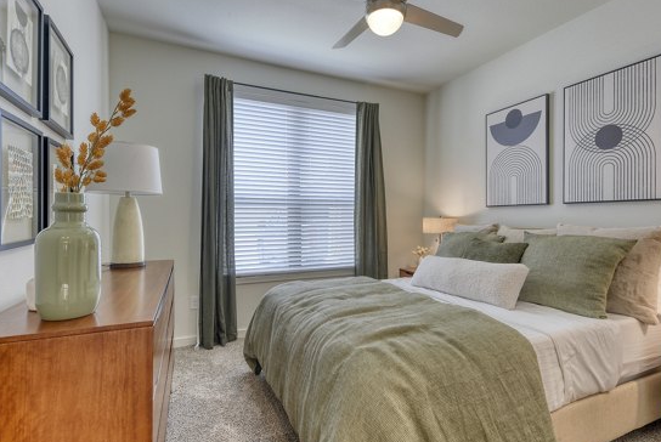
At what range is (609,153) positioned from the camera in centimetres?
242

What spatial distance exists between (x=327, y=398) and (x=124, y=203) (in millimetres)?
1561

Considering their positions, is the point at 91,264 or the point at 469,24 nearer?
the point at 91,264

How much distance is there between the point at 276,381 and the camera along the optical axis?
1.96 m

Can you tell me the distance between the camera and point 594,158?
8.24ft

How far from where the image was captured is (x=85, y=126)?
2275 millimetres

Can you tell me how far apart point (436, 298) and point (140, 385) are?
176cm

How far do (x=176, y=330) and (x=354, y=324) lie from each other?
2249 mm

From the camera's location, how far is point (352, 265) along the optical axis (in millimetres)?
3953

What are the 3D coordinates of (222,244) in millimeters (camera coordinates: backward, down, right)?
(-3232, 214, -977)

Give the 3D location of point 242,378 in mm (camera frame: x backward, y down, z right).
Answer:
(-2597, 1147, -641)

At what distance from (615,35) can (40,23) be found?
334 centimetres

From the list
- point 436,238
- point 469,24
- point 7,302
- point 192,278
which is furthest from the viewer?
point 436,238

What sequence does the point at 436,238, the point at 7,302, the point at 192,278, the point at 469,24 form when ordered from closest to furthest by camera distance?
the point at 7,302 → the point at 469,24 → the point at 192,278 → the point at 436,238

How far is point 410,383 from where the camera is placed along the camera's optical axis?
49.2 inches

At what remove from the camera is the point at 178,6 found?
2.59 metres

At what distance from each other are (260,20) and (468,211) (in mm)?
2642

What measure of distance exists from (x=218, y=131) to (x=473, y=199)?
102 inches

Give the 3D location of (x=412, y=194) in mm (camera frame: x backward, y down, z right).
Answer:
(-4292, -322, 1008)

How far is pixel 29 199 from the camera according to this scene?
1.33 metres

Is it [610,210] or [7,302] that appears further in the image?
[610,210]

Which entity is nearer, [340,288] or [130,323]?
[130,323]

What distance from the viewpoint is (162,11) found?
8.73 ft
